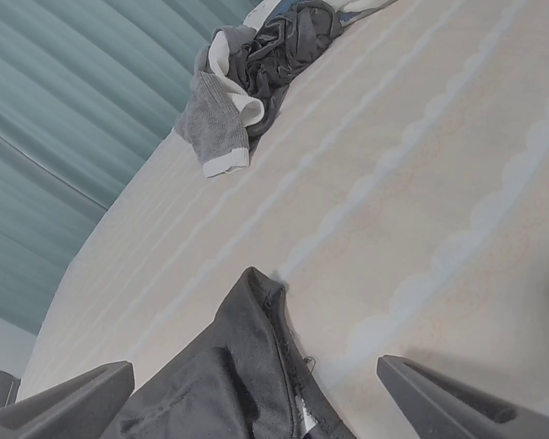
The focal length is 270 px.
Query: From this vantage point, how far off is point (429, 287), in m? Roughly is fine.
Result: Estimated at 0.11 m.
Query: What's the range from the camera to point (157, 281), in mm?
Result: Somewhere near 312 mm.
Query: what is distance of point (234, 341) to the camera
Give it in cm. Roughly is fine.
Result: 16 cm, roughly.
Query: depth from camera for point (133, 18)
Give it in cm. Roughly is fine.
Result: About 112 cm.
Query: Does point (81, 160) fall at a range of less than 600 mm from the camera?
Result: no
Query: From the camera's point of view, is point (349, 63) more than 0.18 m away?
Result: yes
